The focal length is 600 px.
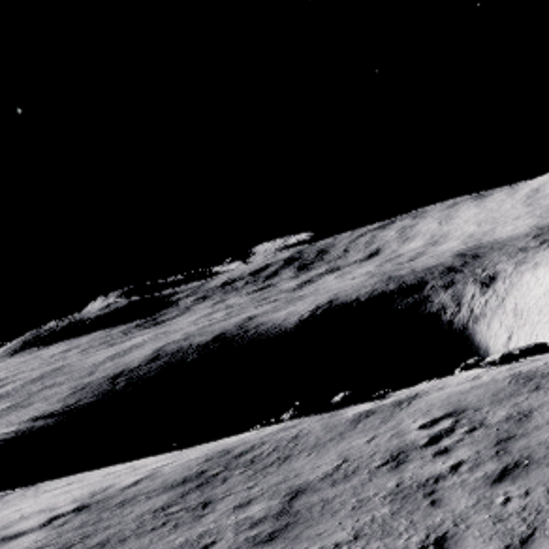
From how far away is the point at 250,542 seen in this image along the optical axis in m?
9.77

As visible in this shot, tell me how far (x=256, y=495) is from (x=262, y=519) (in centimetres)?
139

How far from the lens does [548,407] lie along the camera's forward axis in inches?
489

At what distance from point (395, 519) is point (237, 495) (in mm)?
4302

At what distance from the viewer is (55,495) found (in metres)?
17.0

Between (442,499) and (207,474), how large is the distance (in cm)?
685

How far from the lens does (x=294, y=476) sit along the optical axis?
12.5m

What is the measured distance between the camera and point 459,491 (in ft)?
31.2

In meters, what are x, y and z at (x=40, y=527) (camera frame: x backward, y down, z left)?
(-13.98, 6.33, 5.80)

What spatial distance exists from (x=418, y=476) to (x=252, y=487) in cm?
379

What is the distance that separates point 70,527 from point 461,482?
9.06 m

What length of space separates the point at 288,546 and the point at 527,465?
14.0 ft

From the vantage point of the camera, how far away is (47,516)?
1476 centimetres

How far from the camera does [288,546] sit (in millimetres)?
9233

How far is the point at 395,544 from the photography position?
834 centimetres

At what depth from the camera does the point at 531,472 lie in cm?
949

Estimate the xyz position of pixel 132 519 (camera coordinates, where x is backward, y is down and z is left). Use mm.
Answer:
(-12631, 5536, 3170)

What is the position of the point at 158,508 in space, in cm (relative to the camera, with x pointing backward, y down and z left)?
(-1290, 538, 263)
